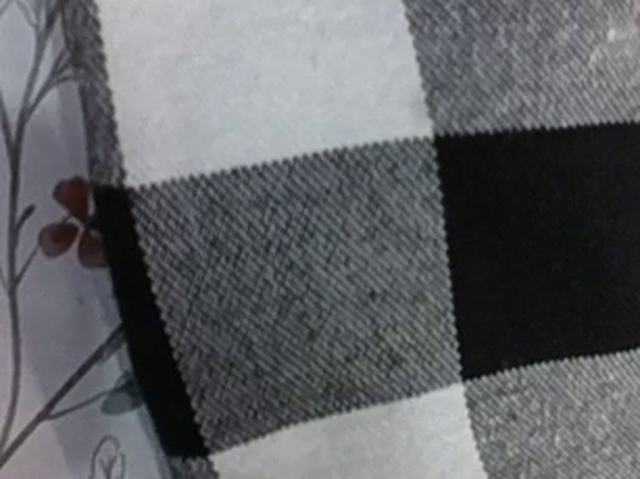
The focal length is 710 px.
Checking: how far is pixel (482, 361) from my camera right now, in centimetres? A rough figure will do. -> 10 centimetres
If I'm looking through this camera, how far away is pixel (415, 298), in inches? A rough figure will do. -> 4 inches
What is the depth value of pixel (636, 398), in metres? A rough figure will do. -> 0.11 metres
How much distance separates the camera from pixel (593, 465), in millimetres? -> 113 millimetres
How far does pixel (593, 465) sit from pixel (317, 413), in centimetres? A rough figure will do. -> 5 centimetres
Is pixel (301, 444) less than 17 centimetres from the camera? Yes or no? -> yes
